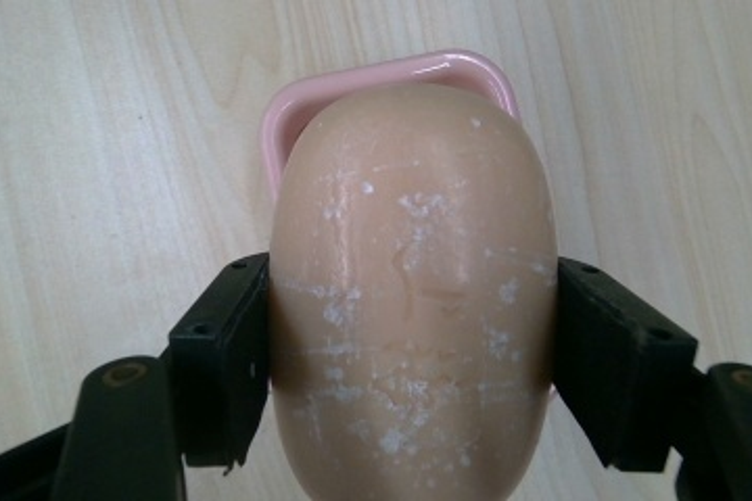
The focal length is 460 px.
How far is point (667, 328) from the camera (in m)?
0.07
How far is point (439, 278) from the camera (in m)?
0.07
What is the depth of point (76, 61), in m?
0.17
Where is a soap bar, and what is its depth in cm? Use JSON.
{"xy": [414, 287], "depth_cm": 7.3}
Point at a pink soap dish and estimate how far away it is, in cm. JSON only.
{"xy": [456, 67], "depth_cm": 14.8}
